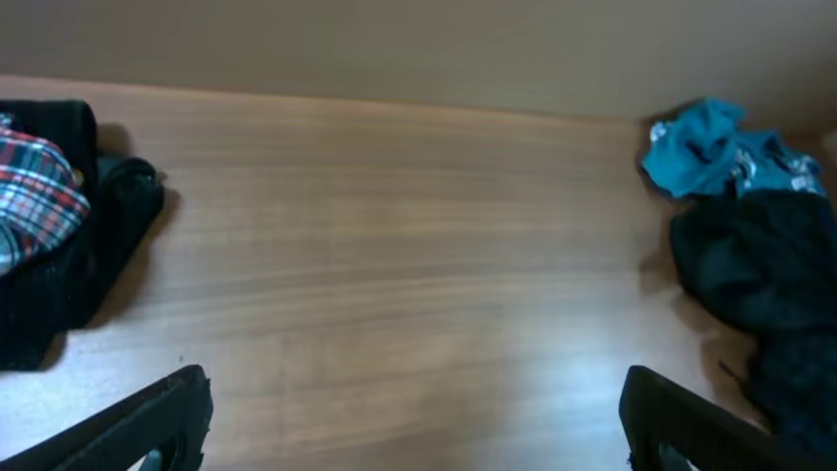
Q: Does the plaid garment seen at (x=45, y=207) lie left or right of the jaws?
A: left
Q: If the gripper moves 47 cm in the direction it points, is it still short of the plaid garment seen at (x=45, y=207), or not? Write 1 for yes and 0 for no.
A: 0
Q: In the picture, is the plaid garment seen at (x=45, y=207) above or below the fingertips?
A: above
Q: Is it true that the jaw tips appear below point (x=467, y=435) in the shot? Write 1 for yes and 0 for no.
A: 0
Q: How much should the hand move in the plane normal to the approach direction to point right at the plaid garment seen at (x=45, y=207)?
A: 27.0 cm left, then 4.2 cm down
